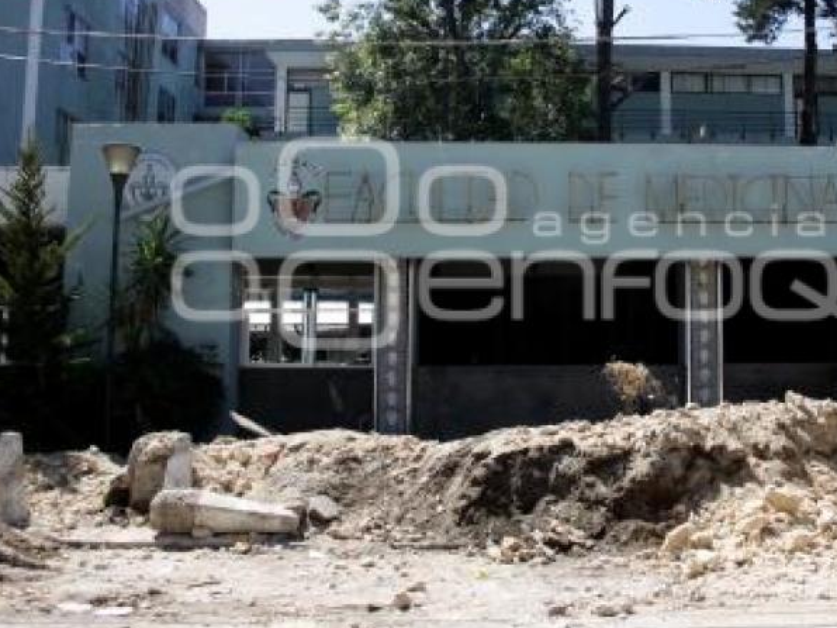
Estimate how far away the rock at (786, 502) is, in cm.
1172.7
